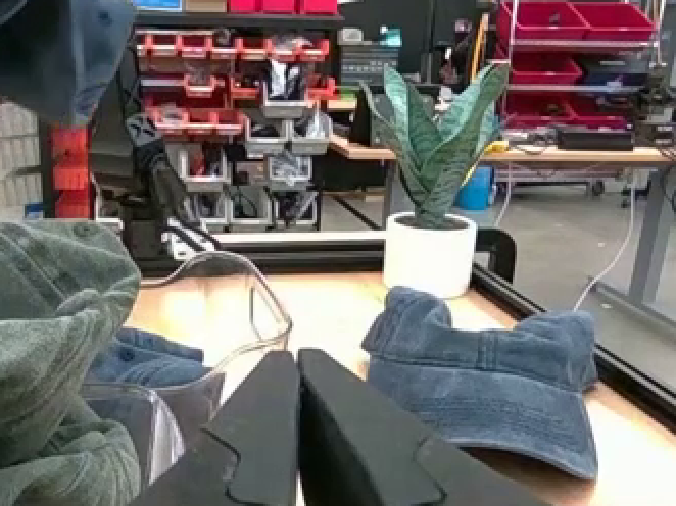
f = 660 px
1. Of point (x=309, y=200) and point (x=556, y=76), which has the smaller depth?
Point (x=309, y=200).
2. What depth would a depth sensor at the camera report for point (x=536, y=162)?
Around 2.46 meters.
3. Determine whether point (x=427, y=356) or point (x=272, y=311) is closer to the camera.
Point (x=427, y=356).
4. Estimate the real-world distance between point (x=309, y=200) and point (x=295, y=119).
Around 0.32 meters.
5. I'd like to know the distance between point (x=427, y=356) and point (x=536, y=162).
Around 2.10 meters.
6. How far from the camera would you say point (x=376, y=325) is?
Around 0.55 meters.
7. Find the depth of point (x=295, y=119).
Around 2.35 meters.
